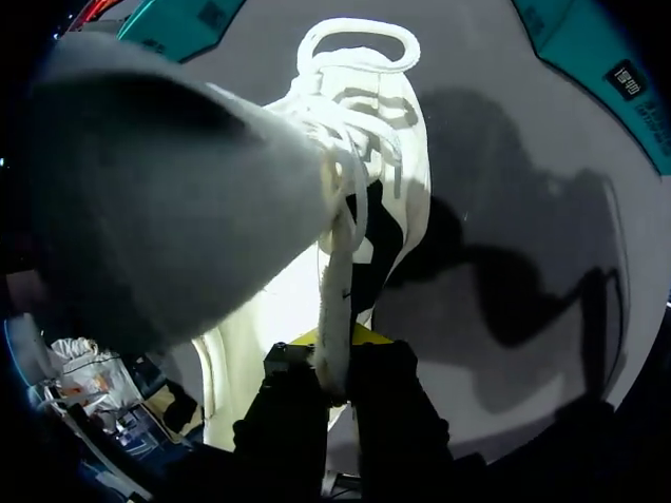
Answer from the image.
Query: I want to know how far the spot at pixel (470, 143) is from the camera. Measure in m. Number only.
Result: 0.132
Query: I want to know how far the spot at pixel (518, 178) is from the camera. Measure in m. Number only.
Result: 0.124
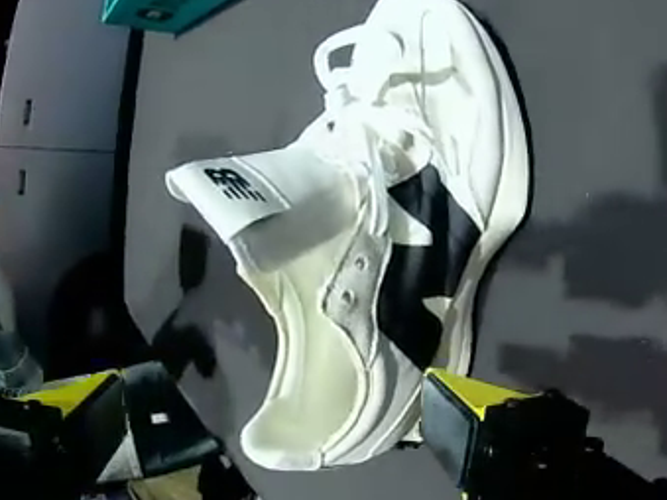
Query: I want to know how far the tongue located at (246, 193) is from the camera. Measure in m. Number only.
Result: 0.150
Query: I want to know how far the spot at pixel (583, 292) is from the camera. Measure in m. Number only.
Result: 0.192
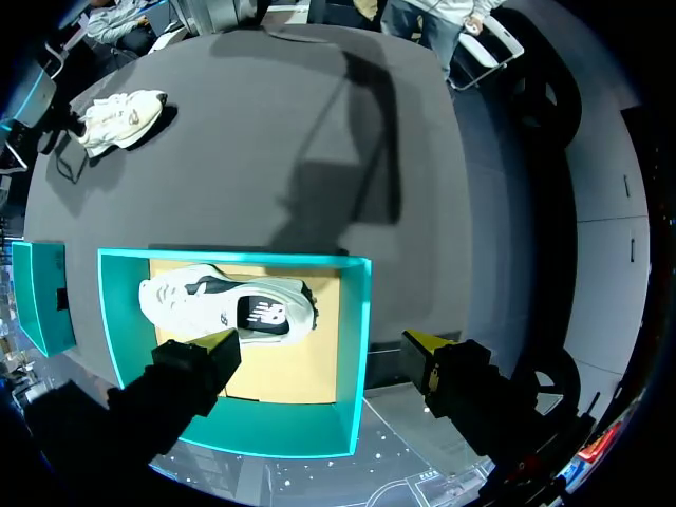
Query: I want to know how far the teal shoebox located at (354, 318) is from the camera. Measure in m. Number only.
Result: 0.268
Query: I want to know how far the spot at pixel (307, 338) is from the camera. Measure in m. Number only.
Result: 0.358
